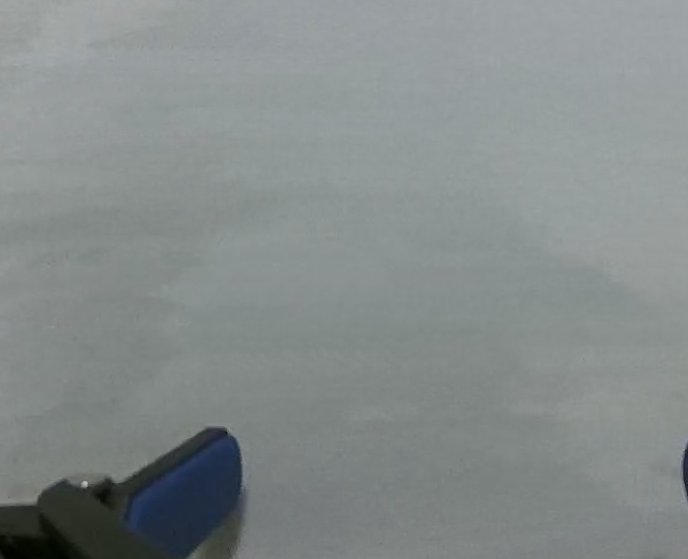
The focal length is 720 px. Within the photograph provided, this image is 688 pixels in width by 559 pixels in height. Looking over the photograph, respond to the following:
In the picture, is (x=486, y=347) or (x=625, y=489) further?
(x=486, y=347)

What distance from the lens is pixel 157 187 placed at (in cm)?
24.2

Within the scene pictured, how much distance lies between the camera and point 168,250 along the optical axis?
22.1cm

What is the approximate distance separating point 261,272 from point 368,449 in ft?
0.22

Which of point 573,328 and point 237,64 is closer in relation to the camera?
point 573,328

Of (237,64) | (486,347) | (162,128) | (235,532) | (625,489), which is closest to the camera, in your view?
(235,532)

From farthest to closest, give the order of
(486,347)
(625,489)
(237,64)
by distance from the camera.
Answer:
(237,64) > (486,347) > (625,489)

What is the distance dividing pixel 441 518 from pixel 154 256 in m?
0.12

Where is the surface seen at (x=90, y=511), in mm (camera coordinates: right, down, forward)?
(-36, 31, 91)

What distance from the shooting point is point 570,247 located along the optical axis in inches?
10.09

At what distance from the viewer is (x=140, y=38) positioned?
313mm

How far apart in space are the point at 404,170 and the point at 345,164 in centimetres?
2.3

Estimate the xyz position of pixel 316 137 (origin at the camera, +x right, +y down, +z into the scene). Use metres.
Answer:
(-0.012, -0.056, 0.278)

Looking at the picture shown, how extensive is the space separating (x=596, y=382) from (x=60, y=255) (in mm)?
172

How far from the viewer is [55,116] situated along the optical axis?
0.26 metres

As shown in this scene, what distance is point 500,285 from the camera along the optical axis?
23.5 cm

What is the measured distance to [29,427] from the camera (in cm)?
16.9

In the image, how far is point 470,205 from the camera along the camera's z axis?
26.4 centimetres

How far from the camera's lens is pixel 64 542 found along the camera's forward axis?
8.5 centimetres

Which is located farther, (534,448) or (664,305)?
(664,305)

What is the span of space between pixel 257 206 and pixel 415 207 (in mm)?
57

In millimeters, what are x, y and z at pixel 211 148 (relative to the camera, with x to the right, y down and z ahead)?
(-51, -48, 262)

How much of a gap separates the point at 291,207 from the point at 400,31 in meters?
0.17
